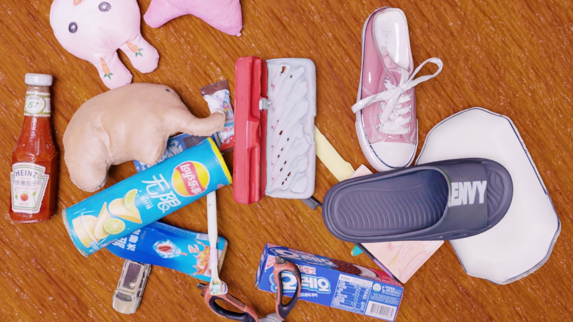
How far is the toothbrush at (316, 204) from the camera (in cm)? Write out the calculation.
Edge pixels: (307, 198), (399, 282)
True span across the line of sight: about 18.2 cm
Apparent span = sqrt((399 - 307)^2 + (282 - 198)^2) = 125 px
Focal length: about 500 px
Depth = focal length * true span / apparent span = 500 * 18.2 / 125 = 72.8 cm
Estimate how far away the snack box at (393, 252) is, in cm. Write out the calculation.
Edge pixels: (350, 176), (433, 254)
True span across the line of sight: about 16.2 cm
Apparent span = sqrt((433 - 350)^2 + (254 - 176)^2) = 114 px
Depth = focal length * true span / apparent span = 500 * 16.2 / 114 = 71.1 cm
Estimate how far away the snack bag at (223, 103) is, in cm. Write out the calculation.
Edge pixels: (210, 84), (231, 149)
True span across the line of sight: about 9.9 cm
Apparent span = sqrt((231 - 210)^2 + (149 - 84)^2) = 68 px
Depth = focal length * true span / apparent span = 500 * 9.9 / 68 = 72.8 cm
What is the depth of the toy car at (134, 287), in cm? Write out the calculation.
Edge pixels: (138, 262), (122, 313)
True span across the line of sight: about 7.7 cm
Apparent span = sqrt((138 - 122)^2 + (313 - 262)^2) = 53 px
Depth = focal length * true span / apparent span = 500 * 7.7 / 53 = 72.6 cm
